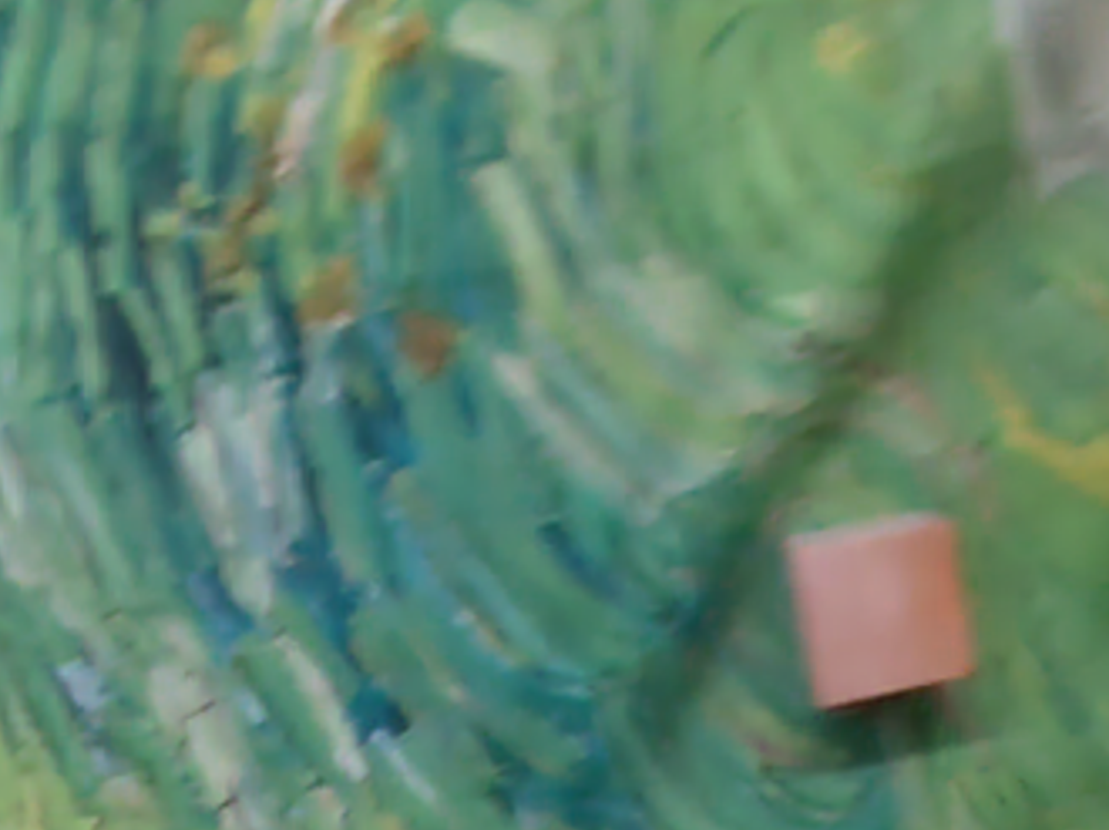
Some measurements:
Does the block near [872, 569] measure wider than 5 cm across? no
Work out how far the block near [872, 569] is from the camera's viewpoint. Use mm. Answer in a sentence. Seen from the camera, the block near [872, 569] lies at a depth of 293 mm.
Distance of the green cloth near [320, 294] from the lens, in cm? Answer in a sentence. The depth of the green cloth near [320, 294] is 30.8 cm.
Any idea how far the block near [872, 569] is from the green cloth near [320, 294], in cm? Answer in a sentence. The block near [872, 569] and the green cloth near [320, 294] are 12.5 cm apart.
